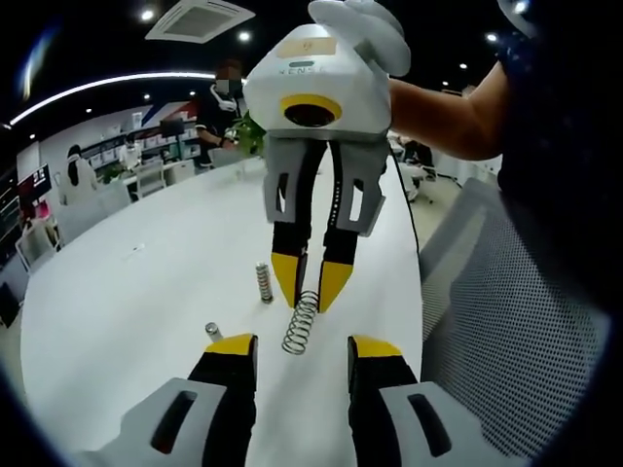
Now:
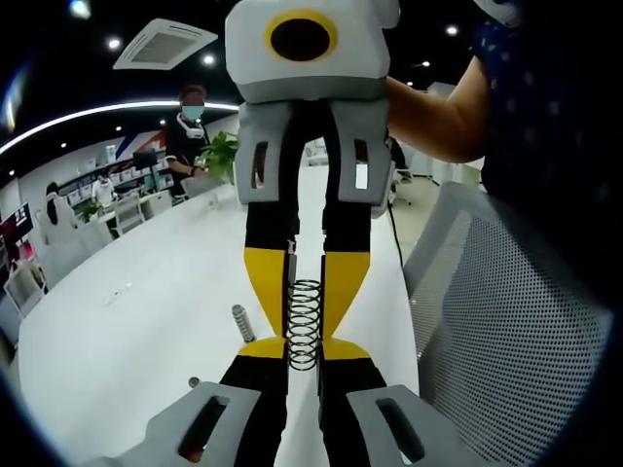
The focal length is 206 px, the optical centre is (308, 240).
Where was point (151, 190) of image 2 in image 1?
[175, 158]
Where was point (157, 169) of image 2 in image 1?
[183, 139]
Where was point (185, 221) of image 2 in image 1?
[209, 188]
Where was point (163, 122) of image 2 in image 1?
[193, 93]
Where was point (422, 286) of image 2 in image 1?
[434, 276]
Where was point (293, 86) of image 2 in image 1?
moved
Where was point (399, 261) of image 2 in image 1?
[416, 251]
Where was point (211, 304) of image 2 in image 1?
[231, 265]
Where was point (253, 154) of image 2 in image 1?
moved
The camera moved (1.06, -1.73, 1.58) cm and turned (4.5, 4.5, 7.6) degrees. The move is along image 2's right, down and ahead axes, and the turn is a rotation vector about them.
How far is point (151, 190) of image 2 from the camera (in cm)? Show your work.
Match in image 1: (175, 158)
Lens distortion: too large to triangulate
Depth ≈ 314.6 cm
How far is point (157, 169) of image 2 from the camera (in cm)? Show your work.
Match in image 1: (183, 139)
Lens distortion: too large to triangulate
Depth ≈ 325.7 cm
